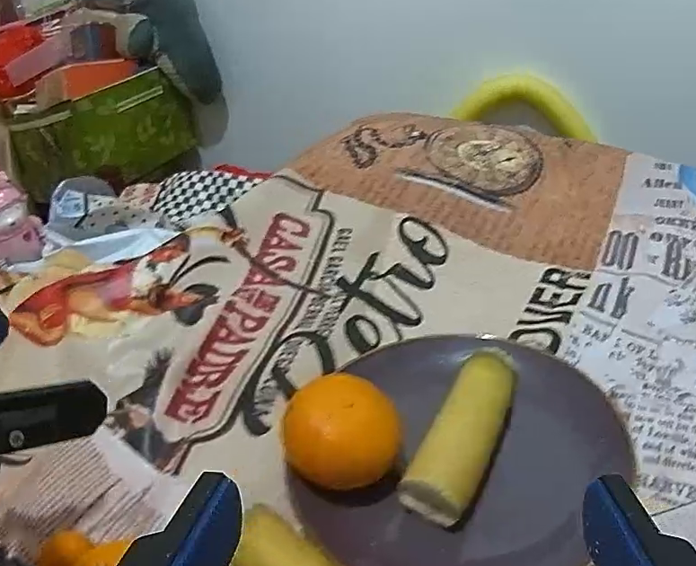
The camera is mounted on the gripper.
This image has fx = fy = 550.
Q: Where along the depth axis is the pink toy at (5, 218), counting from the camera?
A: 0.87 m
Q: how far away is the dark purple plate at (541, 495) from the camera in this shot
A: 0.27 m
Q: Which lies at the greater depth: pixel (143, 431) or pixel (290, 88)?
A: Pixel (290, 88)
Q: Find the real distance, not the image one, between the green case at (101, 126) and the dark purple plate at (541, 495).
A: 1.47 m
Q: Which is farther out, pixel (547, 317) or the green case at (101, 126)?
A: The green case at (101, 126)
